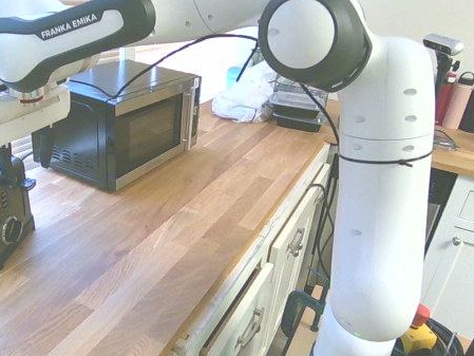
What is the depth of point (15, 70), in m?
0.549
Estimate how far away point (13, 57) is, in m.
0.541
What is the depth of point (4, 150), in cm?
71.9
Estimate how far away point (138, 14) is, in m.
0.495
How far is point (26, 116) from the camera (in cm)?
73.1
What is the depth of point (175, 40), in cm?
54.5
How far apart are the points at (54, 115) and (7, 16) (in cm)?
21.2
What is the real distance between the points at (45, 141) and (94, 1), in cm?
39.1
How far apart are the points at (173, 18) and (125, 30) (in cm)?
6.1
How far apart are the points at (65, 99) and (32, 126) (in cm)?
9.1
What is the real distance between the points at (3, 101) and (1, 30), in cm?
16.7
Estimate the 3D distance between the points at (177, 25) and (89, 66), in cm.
21.2
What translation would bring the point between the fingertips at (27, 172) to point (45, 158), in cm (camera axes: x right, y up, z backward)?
2.5, 2.8, -2.3
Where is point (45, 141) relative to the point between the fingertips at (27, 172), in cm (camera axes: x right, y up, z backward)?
3.4, 6.2, -0.2
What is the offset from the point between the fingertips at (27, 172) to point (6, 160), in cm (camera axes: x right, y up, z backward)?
-0.1, 2.1, 8.0
